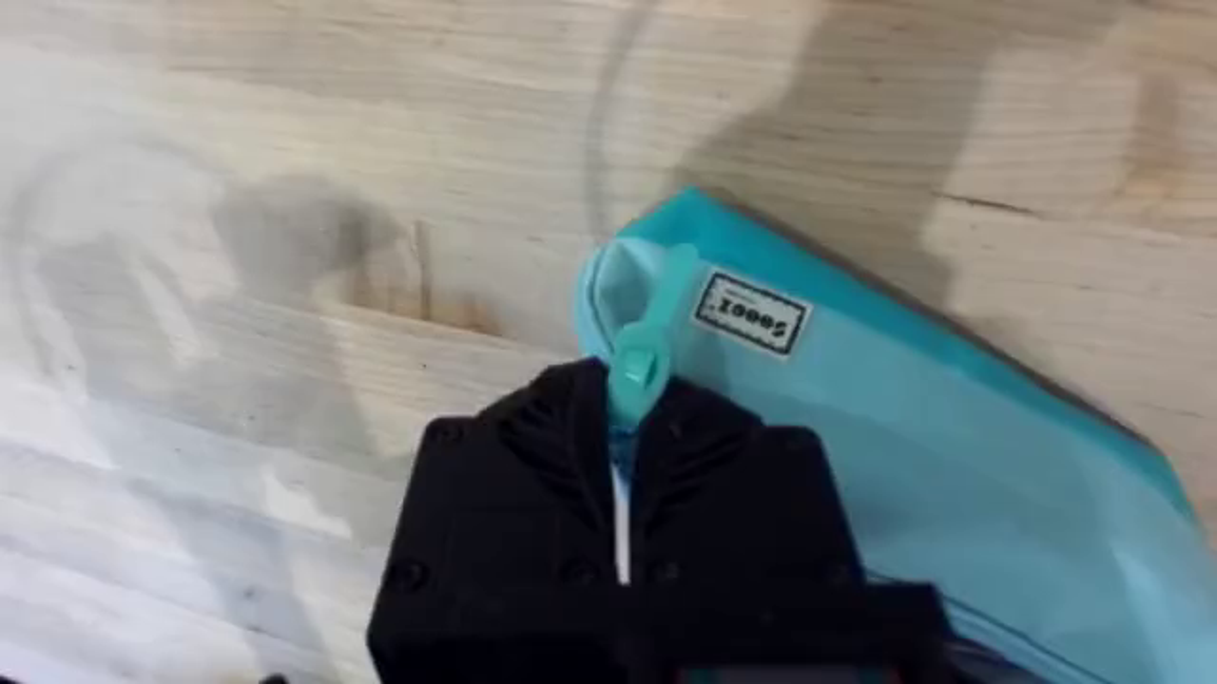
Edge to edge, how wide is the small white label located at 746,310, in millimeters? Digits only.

17

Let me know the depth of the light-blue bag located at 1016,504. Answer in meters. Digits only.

0.20

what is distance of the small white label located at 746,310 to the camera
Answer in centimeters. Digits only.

21

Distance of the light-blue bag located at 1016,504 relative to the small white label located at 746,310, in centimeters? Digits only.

10

